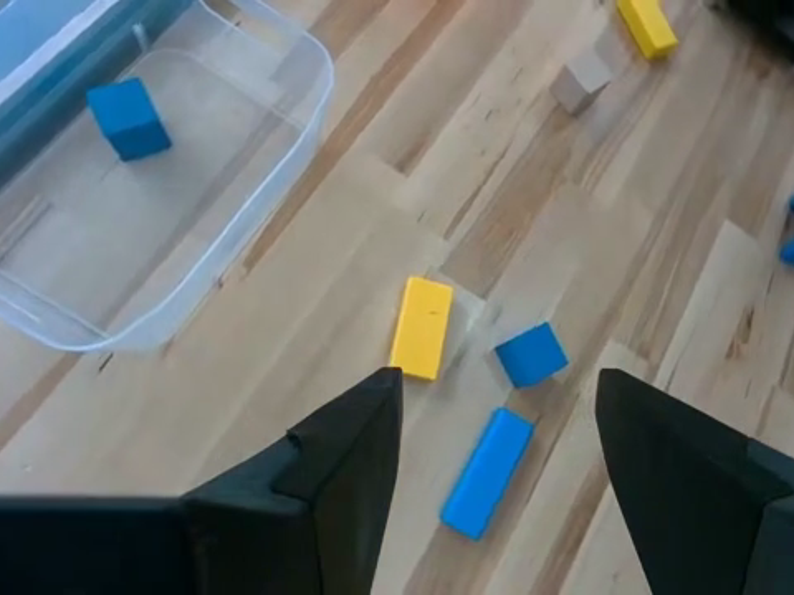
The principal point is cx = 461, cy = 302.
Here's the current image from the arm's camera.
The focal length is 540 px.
the fingertips are the origin. camera axes are x right, y down, z forward. where is the blue bar, in cm?
[0.6, 8.2, 21.0]
